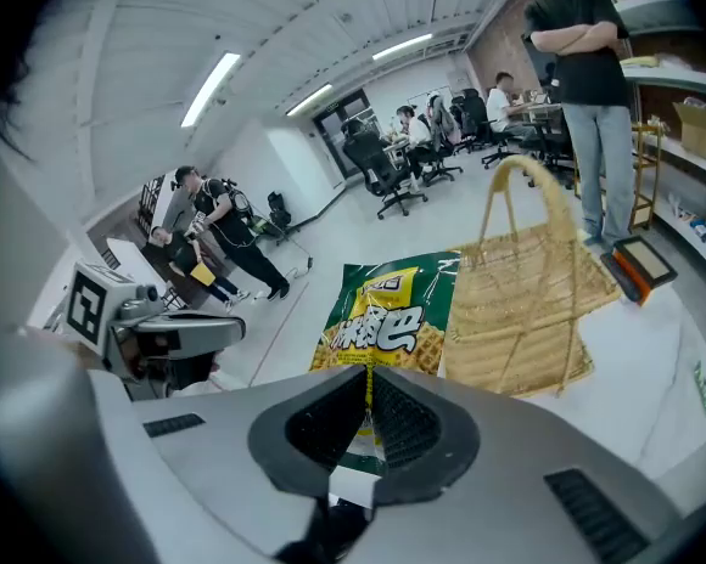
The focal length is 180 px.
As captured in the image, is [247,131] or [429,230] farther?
[247,131]

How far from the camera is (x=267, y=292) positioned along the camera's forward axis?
2.32 m

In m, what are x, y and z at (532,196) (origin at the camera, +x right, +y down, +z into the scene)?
(1.601, -0.771, 1.115)

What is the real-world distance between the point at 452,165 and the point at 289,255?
3.31 metres

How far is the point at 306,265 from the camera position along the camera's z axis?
2.34 meters

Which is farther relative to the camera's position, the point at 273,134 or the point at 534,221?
the point at 273,134

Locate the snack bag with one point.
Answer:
(386, 311)

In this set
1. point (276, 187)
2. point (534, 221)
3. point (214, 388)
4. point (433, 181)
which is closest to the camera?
point (534, 221)

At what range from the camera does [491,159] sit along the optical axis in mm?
1890

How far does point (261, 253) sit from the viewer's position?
1.83 metres

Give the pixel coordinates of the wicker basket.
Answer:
(527, 298)

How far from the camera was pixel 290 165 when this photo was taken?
3.74 metres

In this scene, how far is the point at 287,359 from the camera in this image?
1244 millimetres

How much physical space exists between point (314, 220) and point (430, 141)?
300.0 cm

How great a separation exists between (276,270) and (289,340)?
0.90 m

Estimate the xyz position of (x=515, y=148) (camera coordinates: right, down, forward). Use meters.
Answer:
(2.506, -2.100, 1.834)

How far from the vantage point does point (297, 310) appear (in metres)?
1.65

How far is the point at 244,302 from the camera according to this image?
2549 millimetres

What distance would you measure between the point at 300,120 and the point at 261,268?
5.01 meters
